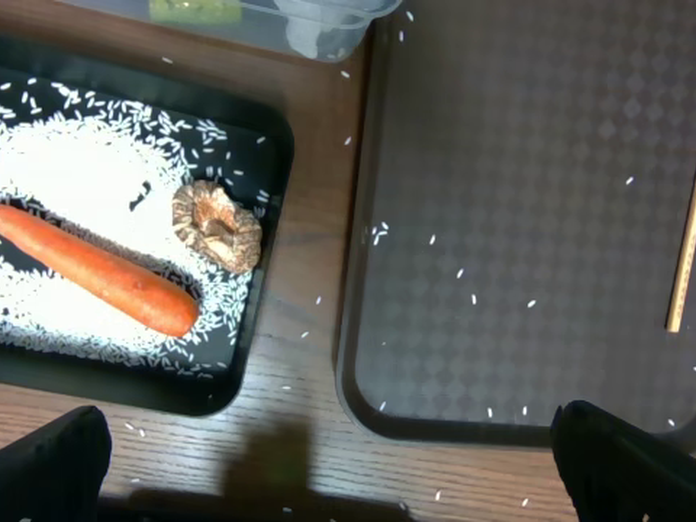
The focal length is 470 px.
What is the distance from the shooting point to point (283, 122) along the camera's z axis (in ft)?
0.993

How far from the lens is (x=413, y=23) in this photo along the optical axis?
0.314m

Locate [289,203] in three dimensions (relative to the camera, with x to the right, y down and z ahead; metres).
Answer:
(-0.039, -0.038, 0.310)

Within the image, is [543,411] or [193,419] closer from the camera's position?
[193,419]

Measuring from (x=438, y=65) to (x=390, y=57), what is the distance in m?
0.033

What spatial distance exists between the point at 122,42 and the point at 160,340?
189 millimetres

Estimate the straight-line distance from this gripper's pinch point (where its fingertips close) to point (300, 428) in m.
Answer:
0.238

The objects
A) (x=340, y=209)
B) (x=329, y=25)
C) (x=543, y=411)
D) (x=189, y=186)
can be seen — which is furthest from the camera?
(x=543, y=411)

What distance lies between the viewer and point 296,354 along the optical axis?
0.315m

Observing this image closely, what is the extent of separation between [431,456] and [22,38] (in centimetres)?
38.1

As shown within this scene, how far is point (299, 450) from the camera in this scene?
0.319m

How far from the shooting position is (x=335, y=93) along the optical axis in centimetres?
31.0

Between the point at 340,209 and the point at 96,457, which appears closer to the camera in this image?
the point at 96,457

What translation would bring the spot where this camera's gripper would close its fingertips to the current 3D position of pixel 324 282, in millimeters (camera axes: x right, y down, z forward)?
(-12, -20, 221)

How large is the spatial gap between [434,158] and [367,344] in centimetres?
13.3

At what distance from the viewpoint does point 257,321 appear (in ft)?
1.019

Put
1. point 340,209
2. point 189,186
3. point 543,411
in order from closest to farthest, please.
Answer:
point 189,186, point 340,209, point 543,411

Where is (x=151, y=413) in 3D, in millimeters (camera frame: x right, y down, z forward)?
(-129, 100, 303)

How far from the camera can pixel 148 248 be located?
29.4 centimetres

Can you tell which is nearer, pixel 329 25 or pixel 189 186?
pixel 329 25

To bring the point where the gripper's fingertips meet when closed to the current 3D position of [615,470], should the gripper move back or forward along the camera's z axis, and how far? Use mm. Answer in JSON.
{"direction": "back", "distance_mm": 17}

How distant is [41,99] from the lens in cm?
28.1

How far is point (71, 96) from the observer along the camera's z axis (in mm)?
284

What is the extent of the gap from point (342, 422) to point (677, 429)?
25.4cm

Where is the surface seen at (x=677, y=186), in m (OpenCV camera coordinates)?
(0.240, -0.054, 0.347)

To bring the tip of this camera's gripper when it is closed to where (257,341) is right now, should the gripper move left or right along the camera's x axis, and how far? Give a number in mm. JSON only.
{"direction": "left", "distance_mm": 56}

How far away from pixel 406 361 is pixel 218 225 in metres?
0.155
